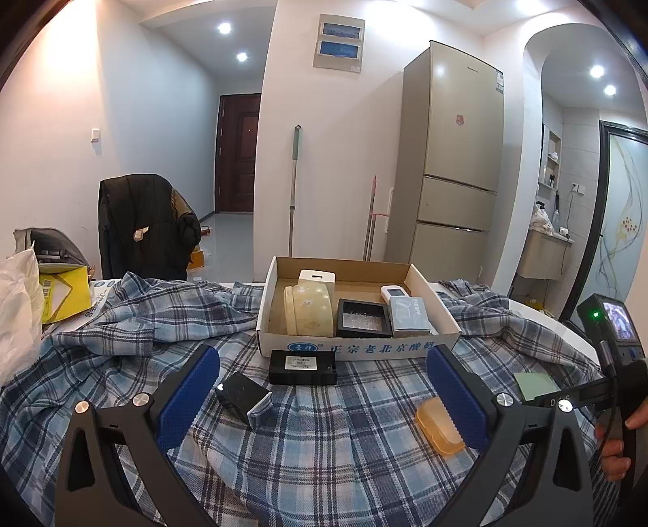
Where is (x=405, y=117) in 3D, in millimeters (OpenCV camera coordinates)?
(527, -1006, 1317)

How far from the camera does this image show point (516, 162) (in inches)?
46.00

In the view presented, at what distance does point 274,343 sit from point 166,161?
2.929 meters

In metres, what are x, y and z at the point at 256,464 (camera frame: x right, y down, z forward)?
(-0.052, 0.147, 0.146)

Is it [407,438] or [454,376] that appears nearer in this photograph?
[454,376]

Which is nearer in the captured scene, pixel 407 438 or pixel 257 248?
pixel 407 438

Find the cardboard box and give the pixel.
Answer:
(357, 349)

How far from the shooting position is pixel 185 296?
11.82 inches

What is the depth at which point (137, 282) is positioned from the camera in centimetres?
31.7

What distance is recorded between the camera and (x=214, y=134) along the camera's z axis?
342.0 cm

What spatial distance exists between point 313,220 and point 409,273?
131.5 centimetres

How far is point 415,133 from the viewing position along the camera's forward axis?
1.194 metres

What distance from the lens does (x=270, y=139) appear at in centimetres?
142.6

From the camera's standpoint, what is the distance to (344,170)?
1543 mm

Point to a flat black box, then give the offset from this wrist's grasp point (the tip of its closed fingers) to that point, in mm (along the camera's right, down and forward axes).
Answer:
[303,367], offset (-20, 57, 102)

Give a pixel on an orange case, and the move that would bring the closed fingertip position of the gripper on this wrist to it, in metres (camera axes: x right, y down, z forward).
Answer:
(440, 424), offset (0.101, 0.096, 0.040)

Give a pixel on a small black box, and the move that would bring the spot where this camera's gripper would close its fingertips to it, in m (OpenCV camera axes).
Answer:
(243, 399), offset (-0.064, 0.066, 0.044)

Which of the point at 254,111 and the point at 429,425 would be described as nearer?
the point at 429,425

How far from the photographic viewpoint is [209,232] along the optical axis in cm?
302.0

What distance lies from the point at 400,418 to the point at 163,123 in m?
3.056

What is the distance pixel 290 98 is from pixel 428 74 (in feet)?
2.870
